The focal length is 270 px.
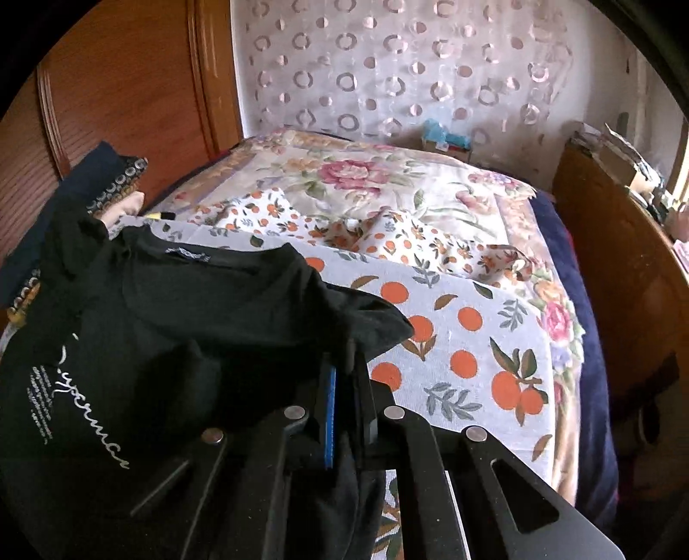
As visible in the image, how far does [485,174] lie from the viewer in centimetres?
84.0

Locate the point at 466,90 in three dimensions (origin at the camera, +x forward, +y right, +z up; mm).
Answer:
(1152, 750, 1240)

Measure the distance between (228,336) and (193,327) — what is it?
0.099 feet

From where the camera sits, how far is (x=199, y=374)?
0.136 meters

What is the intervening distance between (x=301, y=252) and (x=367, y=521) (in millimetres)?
193

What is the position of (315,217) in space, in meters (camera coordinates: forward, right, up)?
(0.597, -0.061, 0.176)

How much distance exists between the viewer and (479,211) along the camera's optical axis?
2.166 feet

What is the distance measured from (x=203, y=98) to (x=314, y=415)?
1.280 metres

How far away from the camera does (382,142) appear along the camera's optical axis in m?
1.566

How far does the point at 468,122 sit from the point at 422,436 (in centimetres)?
182.3

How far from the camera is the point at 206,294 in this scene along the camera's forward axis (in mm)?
187

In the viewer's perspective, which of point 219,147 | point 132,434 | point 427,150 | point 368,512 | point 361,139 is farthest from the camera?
point 361,139

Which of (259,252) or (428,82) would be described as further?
(428,82)

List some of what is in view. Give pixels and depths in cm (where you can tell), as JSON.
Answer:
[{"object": "floral bedspread", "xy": [365, 181], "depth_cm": 74.4}, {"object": "orange-print sheet", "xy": [473, 344], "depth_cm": 16.3}, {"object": "wooden wardrobe", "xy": [129, 86]}]

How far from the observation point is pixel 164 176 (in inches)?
31.16

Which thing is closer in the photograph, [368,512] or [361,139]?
[368,512]

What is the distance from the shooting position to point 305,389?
0.091m

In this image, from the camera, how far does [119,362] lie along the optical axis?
143 mm
